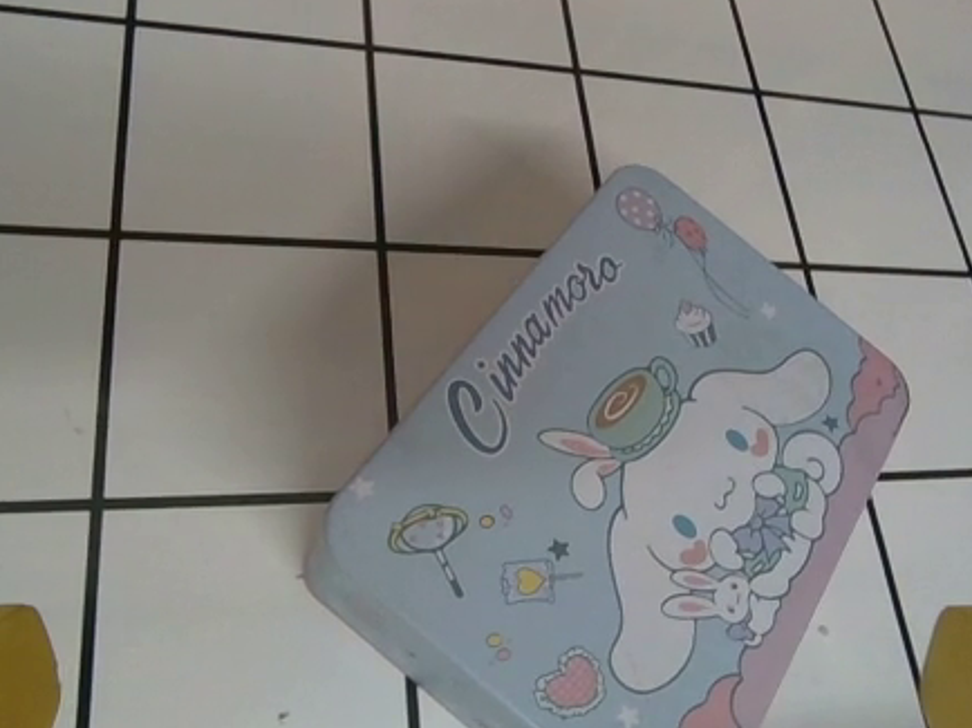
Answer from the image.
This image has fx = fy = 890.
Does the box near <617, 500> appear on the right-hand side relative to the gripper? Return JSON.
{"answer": true}

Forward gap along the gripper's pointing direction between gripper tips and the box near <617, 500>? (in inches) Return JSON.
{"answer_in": 5.4}

